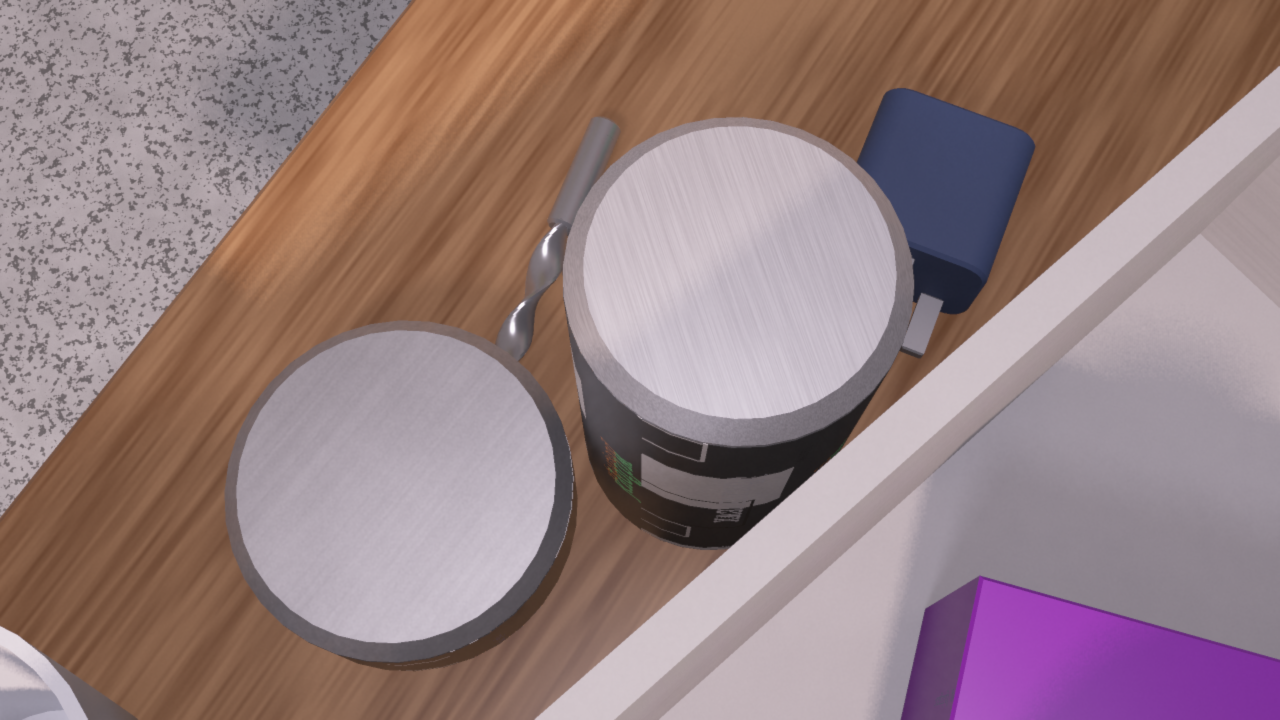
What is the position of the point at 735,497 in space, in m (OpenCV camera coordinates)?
(0.020, 0.029, 0.288)

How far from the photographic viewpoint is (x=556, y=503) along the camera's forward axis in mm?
326

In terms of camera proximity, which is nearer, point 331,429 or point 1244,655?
point 1244,655

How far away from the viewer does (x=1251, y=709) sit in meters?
0.284

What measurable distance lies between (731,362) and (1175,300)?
7.33 inches

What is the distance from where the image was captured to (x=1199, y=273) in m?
0.377

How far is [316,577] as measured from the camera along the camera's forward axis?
0.320m

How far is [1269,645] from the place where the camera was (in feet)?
1.138

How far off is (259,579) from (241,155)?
1099mm

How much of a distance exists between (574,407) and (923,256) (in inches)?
3.98

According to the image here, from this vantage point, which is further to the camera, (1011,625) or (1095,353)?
(1095,353)

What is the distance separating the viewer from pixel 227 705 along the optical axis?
0.345 metres

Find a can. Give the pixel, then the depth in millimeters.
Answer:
(729, 321), 247 millimeters

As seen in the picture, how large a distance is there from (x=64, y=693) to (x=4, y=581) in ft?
0.351

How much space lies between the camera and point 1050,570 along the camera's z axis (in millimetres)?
352

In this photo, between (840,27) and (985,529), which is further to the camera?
(840,27)

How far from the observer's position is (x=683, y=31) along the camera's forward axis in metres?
0.403

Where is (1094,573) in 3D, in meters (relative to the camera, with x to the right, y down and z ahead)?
(0.118, 0.056, 0.352)
